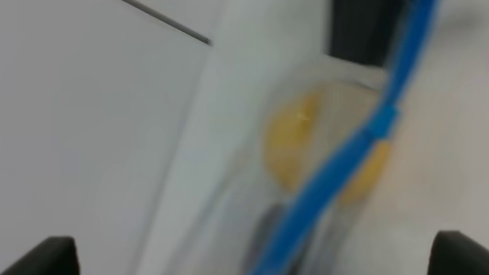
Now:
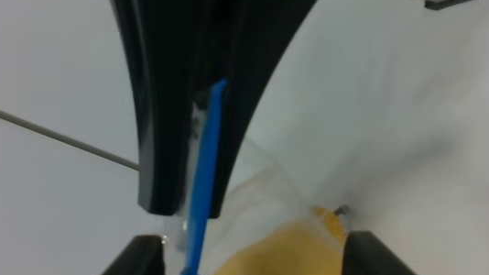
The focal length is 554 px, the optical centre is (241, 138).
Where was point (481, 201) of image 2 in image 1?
out of view
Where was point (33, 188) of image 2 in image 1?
out of view
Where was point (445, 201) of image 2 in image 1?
out of view
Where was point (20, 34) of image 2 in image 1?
out of view
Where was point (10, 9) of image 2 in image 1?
out of view
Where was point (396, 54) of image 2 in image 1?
out of view
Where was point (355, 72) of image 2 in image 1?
out of view
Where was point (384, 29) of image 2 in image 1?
out of view
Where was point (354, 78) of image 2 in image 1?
out of view
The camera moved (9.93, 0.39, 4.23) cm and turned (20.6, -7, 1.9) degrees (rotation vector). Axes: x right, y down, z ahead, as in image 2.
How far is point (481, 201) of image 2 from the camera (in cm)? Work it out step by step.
In image 1: out of view, so can't triangulate
Depth by eye ≈ 25.1 cm
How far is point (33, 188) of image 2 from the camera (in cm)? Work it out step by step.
In image 1: out of view, so can't triangulate
Depth by eye ≈ 53.7 cm
